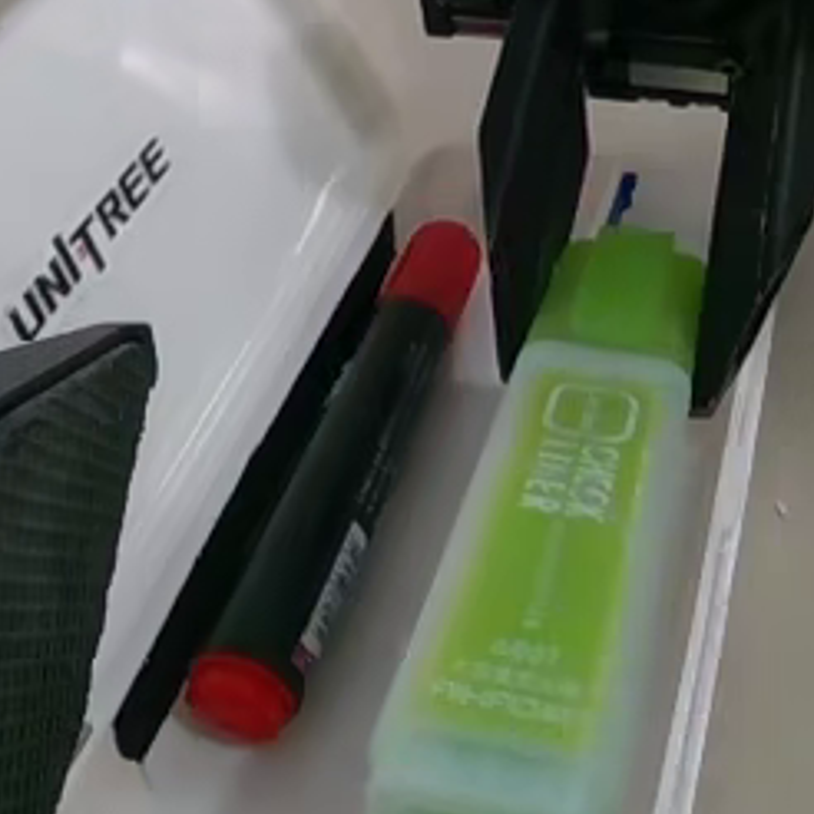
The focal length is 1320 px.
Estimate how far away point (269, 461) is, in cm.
25.2
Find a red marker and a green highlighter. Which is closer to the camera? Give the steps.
Red marker: pixel (322, 484), depth ≈ 24.0 cm
Green highlighter: pixel (547, 560), depth ≈ 17.6 cm
Comparison: 17.6 < 24.0
Answer: green highlighter
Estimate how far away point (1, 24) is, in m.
0.22
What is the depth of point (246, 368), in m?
0.25
